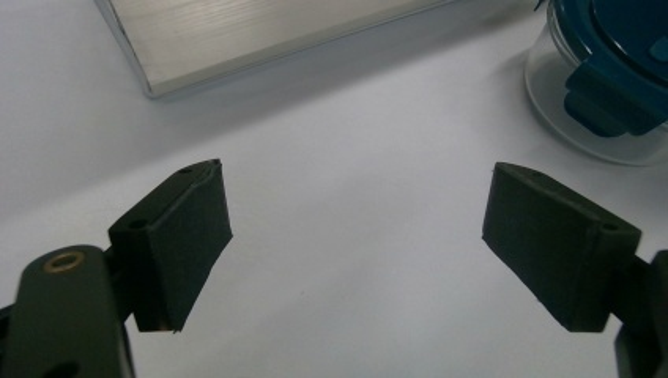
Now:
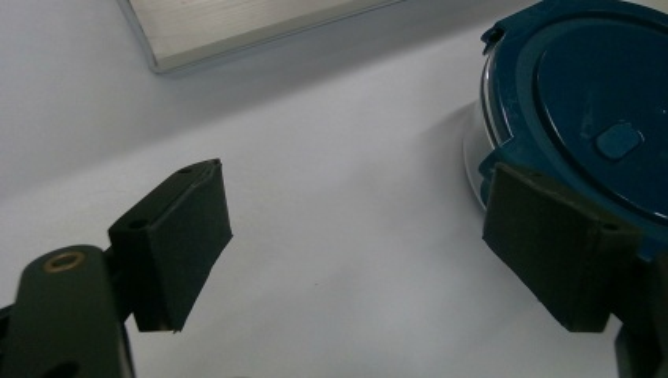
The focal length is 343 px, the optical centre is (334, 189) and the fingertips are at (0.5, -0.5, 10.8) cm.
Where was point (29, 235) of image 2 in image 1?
[29, 252]
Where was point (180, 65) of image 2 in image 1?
[174, 90]
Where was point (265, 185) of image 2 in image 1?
[263, 193]
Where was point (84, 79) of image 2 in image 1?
[81, 105]
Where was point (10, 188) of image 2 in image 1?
[10, 208]
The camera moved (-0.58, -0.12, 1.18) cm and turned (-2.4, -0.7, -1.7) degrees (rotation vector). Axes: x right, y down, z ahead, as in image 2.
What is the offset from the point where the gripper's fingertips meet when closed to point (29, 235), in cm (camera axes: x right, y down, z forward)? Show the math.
Match in image 1: (29, 252)
Lens distortion: small
With the camera's turn undone = (29, 252) rotated by (2.4, 0.7, 1.7) degrees = (37, 228)
Parallax in x = 37 - 29 = 8 px, too small to triangulate
Estimated depth: about 16.7 cm
Right of the camera: about -15.0 cm
Down from the camera: about 2.3 cm
From the fingertips = (right, down, depth) - fingertips = (-15.0, 2.3, 16.7) - (0.5, -0.5, 10.8) = (-15.5, 2.8, 5.9) cm
If I closed now, would that point be between the fingertips? no
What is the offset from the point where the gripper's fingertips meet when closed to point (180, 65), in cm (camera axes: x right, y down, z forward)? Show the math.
Match in image 1: (174, 90)
Lens distortion: small
With the camera's turn undone = (174, 90) rotated by (2.4, 0.7, 1.7) degrees = (180, 70)
Parallax in y = 70 - 65 = 5 px, too small to triangulate
Estimated depth: about 21.1 cm
Right of the camera = (x - centre x) * depth / focal length = (180 - 334) * 21.1 / 343 = -9.5 cm
Down from the camera = (y - centre y) * depth / focal length = (65 - 189) * 21.1 / 343 = -7.6 cm
From the fingertips = (right, down, depth) - fingertips = (-9.5, -7.6, 21.1) - (0.5, -0.5, 10.8) = (-10.0, -7.1, 10.3) cm
If I closed now, would that point be between the fingertips? no
